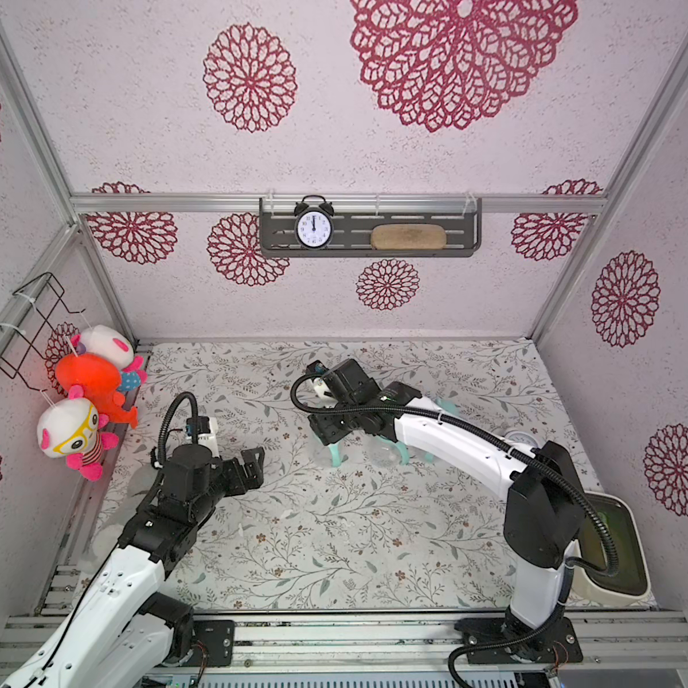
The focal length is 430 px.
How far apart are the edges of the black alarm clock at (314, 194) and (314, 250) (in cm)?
12.6
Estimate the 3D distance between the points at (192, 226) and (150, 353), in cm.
40.4
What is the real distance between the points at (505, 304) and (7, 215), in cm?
117.6
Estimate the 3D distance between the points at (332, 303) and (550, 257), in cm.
56.9
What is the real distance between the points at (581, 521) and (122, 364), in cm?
93.7
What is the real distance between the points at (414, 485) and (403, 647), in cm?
31.8
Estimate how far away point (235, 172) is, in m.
0.909
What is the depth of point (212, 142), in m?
0.865
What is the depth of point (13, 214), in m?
0.793
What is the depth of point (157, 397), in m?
1.113
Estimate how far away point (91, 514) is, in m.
0.931
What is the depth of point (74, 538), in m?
0.896
